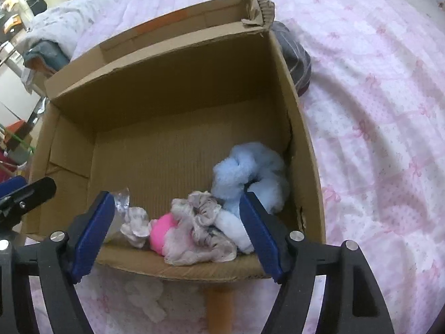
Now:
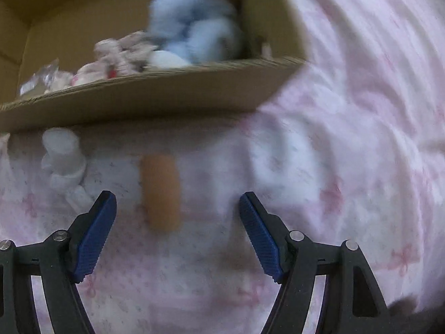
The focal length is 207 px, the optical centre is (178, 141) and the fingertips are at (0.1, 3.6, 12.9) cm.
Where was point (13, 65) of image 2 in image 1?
[82, 179]
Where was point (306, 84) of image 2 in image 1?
[339, 216]
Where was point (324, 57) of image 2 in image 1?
[357, 183]
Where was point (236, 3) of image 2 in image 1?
[285, 155]
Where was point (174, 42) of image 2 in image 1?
[235, 202]
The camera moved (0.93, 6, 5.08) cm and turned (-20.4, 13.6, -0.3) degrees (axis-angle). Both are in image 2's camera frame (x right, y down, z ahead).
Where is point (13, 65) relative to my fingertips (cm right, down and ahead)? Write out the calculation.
Match in image 1: (82, 179)
Lens distortion: too large to triangulate
Depth ≈ 19.0 cm
Right of the camera ≈ -21.3 cm
Down from the camera ≈ -9.8 cm
Offset = (right, down, depth) − fingertips = (-21.3, -9.8, 19.0) − (0.1, 3.6, 12.9) = (-21.4, -13.4, 6.1) cm
Between the fingers? no
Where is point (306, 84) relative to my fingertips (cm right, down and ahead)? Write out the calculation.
Match in image 1: (339, 216)
Lens distortion: too large to triangulate
Depth ≈ 14.2 cm
Right of the camera ≈ 10.6 cm
Down from the camera ≈ -4.7 cm
Offset = (right, down, depth) − fingertips = (10.6, -4.7, 14.2) − (0.1, 3.6, 12.9) = (10.5, -8.3, 1.3) cm
Between the fingers? no
